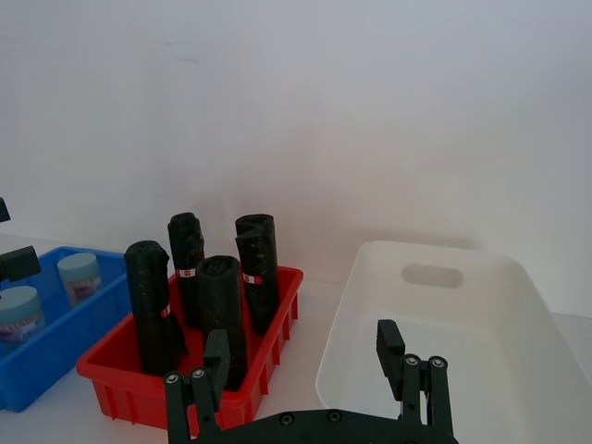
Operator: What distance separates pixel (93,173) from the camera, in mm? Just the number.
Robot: 672
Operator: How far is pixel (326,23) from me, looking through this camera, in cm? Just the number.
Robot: 47.6
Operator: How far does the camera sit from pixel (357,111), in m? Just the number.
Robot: 0.506
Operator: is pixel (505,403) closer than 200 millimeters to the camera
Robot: no
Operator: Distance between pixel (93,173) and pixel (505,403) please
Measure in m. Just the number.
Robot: 0.719
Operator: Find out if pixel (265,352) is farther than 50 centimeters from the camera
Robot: no
